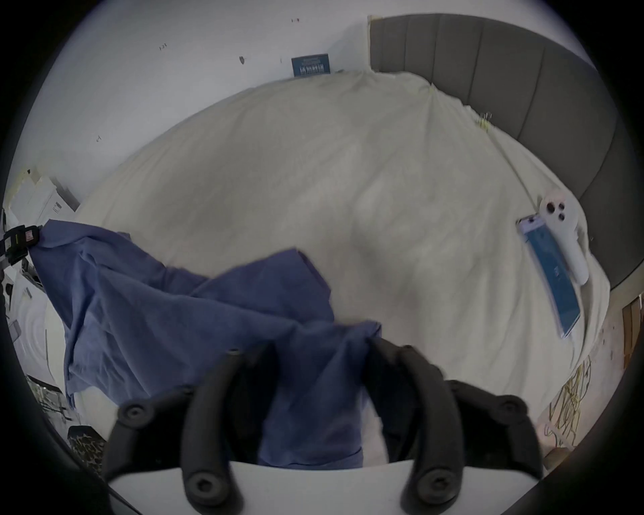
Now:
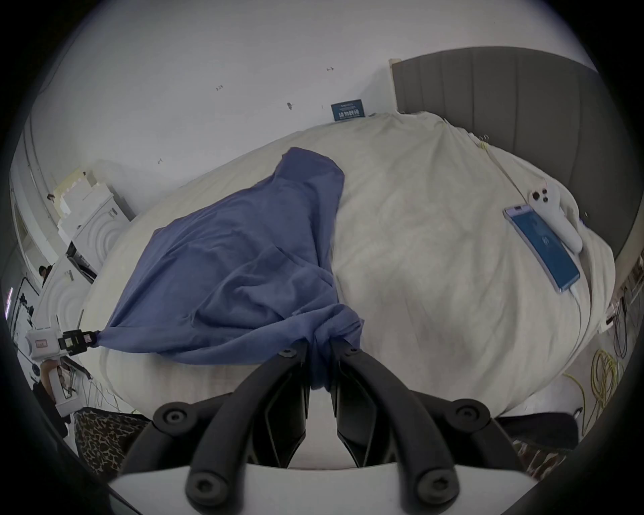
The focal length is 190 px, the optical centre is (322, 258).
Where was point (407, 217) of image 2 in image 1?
[396, 228]
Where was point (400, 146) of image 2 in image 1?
[379, 108]
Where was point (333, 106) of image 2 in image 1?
[294, 59]
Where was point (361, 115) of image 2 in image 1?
[326, 71]
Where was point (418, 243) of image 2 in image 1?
[415, 279]
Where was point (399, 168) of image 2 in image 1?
[379, 140]
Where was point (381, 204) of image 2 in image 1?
[356, 200]
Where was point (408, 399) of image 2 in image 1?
on the gripper
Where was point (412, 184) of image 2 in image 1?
[400, 168]
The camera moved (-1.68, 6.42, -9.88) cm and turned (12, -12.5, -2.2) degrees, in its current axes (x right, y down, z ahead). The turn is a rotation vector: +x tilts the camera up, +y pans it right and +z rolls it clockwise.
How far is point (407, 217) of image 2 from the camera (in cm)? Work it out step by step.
Same point in image 1: (396, 228)
Lens distortion: too large to triangulate
Depth ≈ 24.0 cm
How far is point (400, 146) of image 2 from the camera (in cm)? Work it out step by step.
Same point in image 1: (379, 108)
Lens distortion: too large to triangulate
Depth ≈ 38.7 cm
